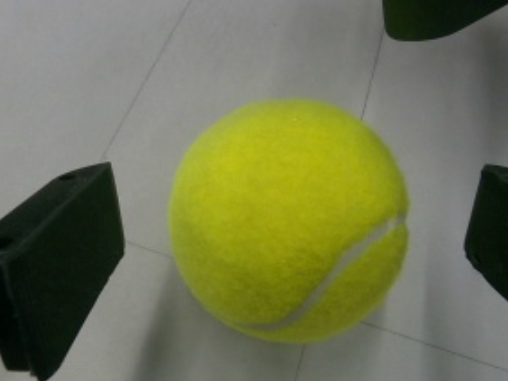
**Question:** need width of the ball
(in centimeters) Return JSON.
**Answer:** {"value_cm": 5.7}

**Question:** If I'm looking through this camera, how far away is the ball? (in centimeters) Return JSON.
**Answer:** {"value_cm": 8.1}

